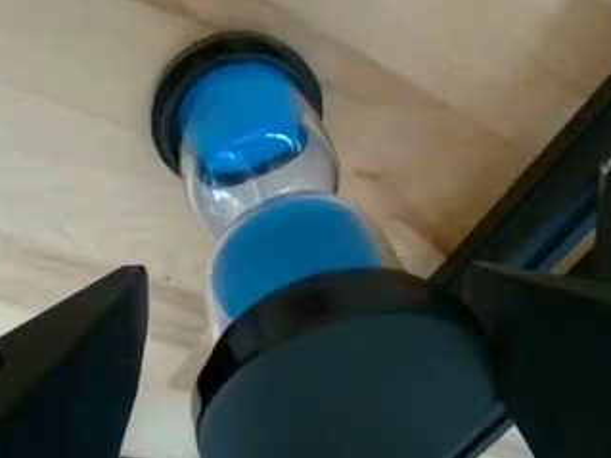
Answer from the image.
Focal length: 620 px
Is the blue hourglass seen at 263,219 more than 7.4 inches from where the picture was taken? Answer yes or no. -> no
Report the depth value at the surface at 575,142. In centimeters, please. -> around 19.9 centimeters
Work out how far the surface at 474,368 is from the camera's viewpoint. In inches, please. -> around 3.7 inches
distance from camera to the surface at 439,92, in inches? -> around 7.2 inches
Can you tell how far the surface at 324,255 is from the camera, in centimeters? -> around 9.5 centimeters
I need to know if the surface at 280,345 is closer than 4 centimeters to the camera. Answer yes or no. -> no
